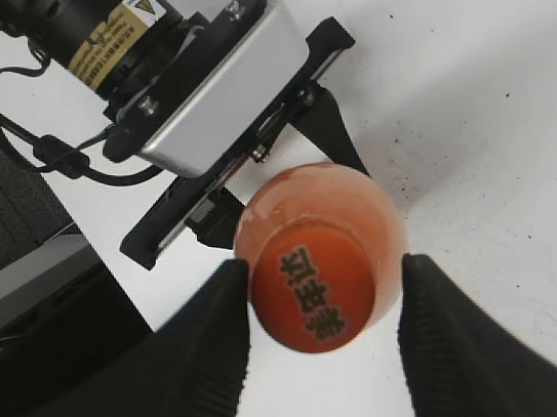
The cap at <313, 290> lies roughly 0.8 centimeters from the fingertips.
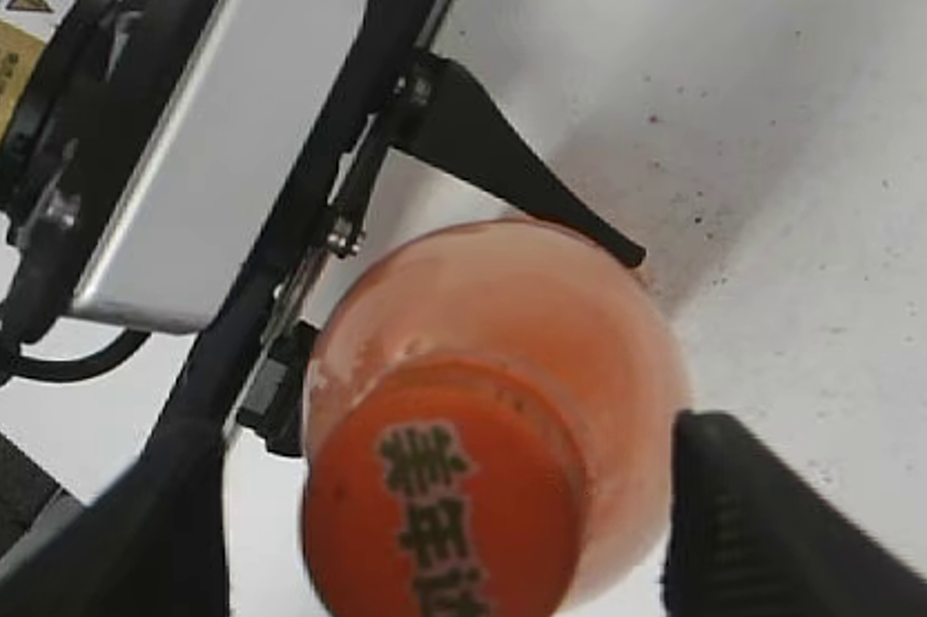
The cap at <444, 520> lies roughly 1.1 centimeters from the fingertips.
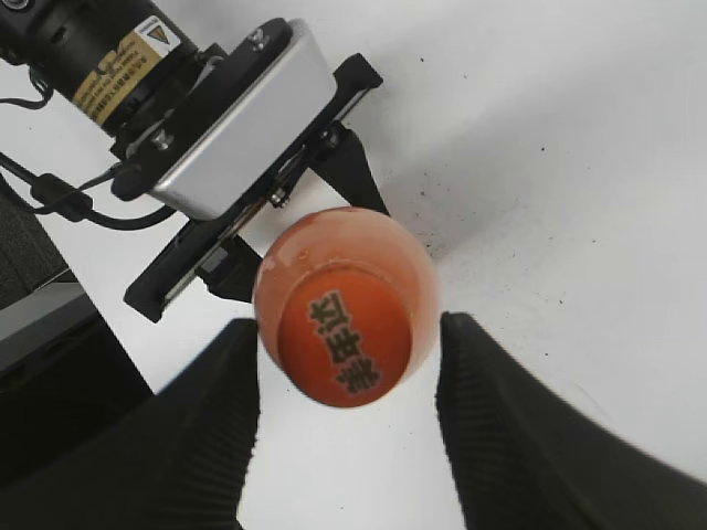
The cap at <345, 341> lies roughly 0.8 centimeters from the fingertips.
